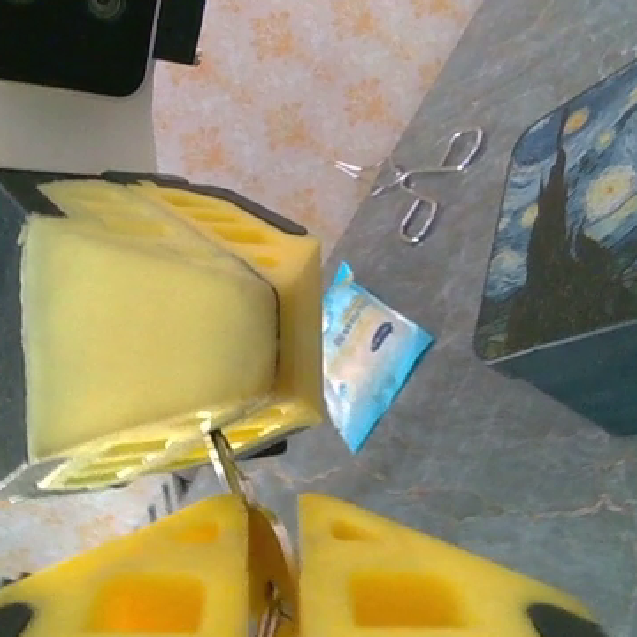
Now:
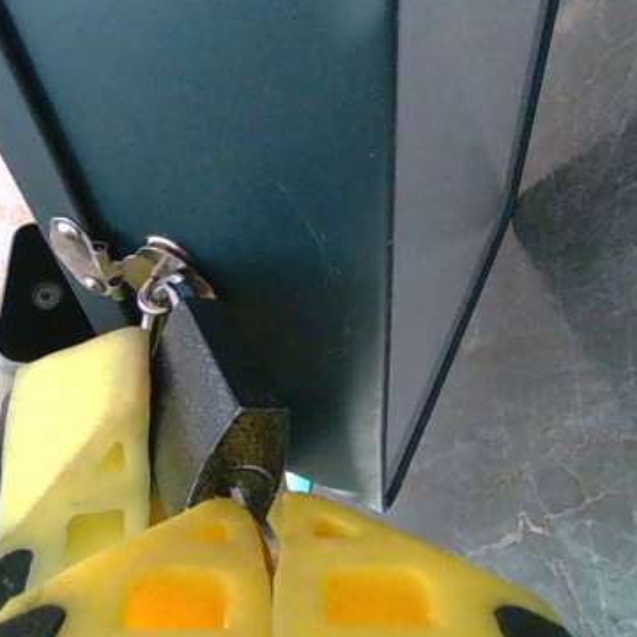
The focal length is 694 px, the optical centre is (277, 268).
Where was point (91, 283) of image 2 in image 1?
moved
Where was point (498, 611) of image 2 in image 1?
on the gripper
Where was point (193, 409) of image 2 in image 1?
moved
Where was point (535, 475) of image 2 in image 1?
[626, 470]
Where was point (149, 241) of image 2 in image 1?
moved
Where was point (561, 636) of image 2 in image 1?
on the gripper
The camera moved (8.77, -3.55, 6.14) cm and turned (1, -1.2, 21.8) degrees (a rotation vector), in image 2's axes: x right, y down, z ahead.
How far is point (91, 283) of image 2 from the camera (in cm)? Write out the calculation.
Same point in image 1: it moved, so can't triangulate
Estimated depth ~ 13.7 cm
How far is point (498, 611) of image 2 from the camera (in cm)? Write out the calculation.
Same point in image 1: it moves with the camera, so can't triangulate
Estimated depth ~ 6.3 cm
